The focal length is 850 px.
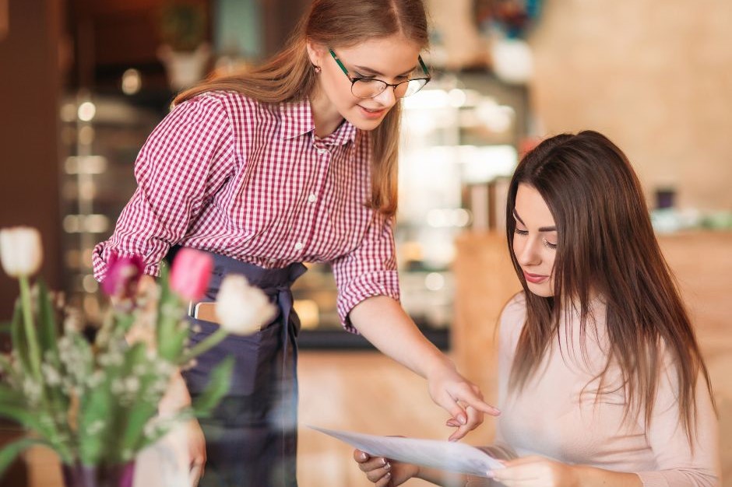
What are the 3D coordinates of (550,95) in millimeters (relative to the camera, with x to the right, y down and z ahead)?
(1319, -1058, 6090)

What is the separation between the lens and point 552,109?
6078 mm

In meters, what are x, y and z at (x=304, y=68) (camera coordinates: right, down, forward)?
(-0.11, -0.32, 1.56)

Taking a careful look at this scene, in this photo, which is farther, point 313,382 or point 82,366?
point 313,382

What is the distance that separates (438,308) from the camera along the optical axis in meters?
5.98

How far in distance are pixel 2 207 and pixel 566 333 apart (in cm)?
390

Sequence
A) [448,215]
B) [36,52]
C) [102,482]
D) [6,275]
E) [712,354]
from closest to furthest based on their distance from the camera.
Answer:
[102,482] < [712,354] < [6,275] < [36,52] < [448,215]

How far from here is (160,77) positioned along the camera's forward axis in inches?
267

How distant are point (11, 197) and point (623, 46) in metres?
4.08

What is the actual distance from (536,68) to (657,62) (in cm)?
82

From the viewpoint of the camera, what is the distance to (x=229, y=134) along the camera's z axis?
4.75ft

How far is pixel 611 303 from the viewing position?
1.47 meters

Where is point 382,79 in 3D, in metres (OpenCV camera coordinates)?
(0.03, -0.27, 1.41)

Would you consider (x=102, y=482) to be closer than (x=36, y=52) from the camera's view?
Yes

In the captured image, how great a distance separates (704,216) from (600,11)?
1950 millimetres

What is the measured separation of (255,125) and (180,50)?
16.0 ft

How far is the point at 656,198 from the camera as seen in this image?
5004mm

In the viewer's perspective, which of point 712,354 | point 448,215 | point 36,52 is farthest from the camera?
point 448,215

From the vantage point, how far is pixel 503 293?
199 inches

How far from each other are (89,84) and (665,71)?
4.31m

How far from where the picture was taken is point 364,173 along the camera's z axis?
172 cm

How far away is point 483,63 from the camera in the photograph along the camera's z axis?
19.2 ft

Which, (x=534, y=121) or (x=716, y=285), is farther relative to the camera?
(x=534, y=121)
